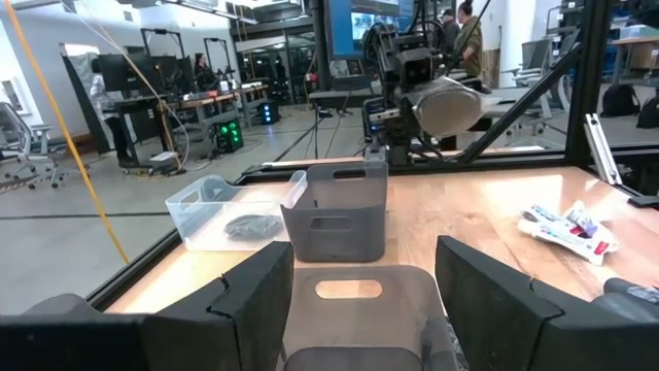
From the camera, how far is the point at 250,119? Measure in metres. 5.61 metres
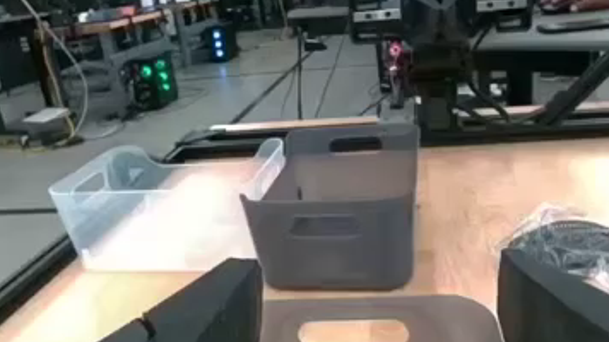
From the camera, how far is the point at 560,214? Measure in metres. 0.52 metres
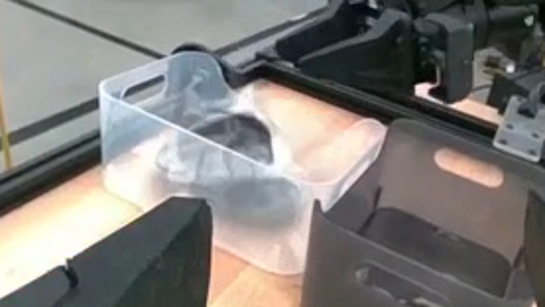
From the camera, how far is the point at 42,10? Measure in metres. 3.33 metres
